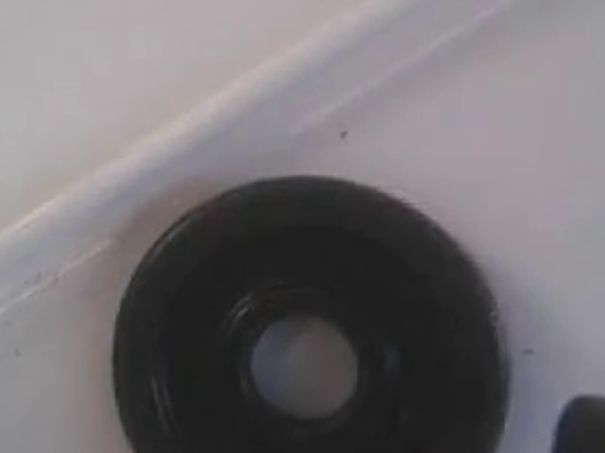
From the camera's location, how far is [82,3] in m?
0.283

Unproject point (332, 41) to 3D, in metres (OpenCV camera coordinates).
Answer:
(0.007, -0.048, 0.276)

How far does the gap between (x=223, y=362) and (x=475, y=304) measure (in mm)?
61

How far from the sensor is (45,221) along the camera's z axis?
10.80 inches

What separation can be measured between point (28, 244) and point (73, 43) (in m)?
0.056

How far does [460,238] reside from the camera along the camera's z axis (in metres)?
0.270

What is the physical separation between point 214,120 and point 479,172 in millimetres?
68

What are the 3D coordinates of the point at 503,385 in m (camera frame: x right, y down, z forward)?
(0.046, 0.037, 0.256)

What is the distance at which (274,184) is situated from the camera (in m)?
0.263

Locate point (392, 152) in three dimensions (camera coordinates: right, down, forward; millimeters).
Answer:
(22, -19, 273)

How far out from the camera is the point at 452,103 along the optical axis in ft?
0.901

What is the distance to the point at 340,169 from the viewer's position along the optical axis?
0.273m

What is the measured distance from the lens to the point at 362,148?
0.274 meters

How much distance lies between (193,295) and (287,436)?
1.60 inches

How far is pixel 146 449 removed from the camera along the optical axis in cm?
25.3

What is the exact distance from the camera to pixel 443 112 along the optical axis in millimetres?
274

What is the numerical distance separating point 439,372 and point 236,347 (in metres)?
0.048

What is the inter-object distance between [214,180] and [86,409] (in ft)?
0.224
